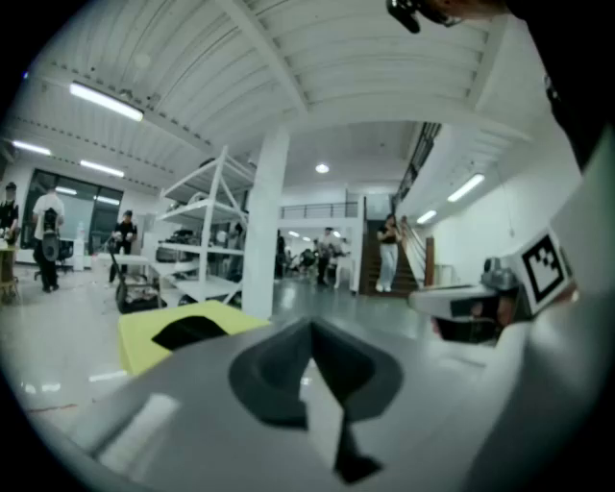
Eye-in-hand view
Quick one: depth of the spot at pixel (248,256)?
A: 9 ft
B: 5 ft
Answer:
B
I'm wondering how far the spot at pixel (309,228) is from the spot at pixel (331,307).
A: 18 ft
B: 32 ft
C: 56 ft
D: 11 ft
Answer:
A
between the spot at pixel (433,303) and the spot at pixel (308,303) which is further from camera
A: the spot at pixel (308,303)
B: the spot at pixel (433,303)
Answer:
A
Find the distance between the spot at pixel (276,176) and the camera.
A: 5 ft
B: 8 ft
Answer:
A
